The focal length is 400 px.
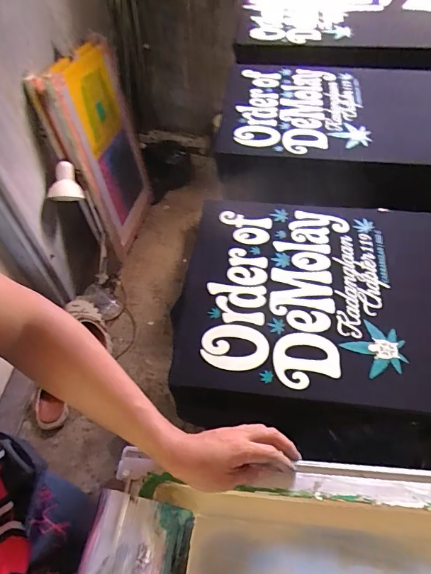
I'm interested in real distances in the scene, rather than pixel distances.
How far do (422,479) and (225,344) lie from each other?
314 mm

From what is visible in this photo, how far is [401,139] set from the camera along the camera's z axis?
1212 mm

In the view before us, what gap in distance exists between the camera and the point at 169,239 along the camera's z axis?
1984mm

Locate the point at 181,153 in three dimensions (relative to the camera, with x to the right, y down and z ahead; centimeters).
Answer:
(-20.5, -79.5, 236.4)

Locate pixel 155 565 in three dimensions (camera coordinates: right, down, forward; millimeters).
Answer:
(-65, 304, 433)

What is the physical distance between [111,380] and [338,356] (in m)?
0.350

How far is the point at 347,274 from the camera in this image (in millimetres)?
711

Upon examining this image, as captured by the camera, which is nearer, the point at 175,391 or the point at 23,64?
the point at 175,391

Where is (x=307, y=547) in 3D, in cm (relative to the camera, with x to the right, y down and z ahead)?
(10.6, 30.0, 45.8)

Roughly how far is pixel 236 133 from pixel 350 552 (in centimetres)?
84.0

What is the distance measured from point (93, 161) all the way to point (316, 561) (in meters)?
1.440

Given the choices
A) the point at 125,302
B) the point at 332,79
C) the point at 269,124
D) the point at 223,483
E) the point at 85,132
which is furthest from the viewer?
the point at 125,302

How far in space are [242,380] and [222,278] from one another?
195 mm

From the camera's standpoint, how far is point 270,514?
0.482 metres

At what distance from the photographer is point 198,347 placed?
63.7cm

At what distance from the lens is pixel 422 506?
1.466ft

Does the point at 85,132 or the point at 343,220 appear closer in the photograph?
the point at 343,220

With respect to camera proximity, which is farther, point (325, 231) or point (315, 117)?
point (315, 117)

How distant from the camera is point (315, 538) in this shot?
460 millimetres

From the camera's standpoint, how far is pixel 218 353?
24.83 inches

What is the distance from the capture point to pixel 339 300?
68.1 cm

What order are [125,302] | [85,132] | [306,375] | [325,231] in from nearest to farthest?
[306,375] → [325,231] → [85,132] → [125,302]

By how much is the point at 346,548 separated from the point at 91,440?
1.177 m
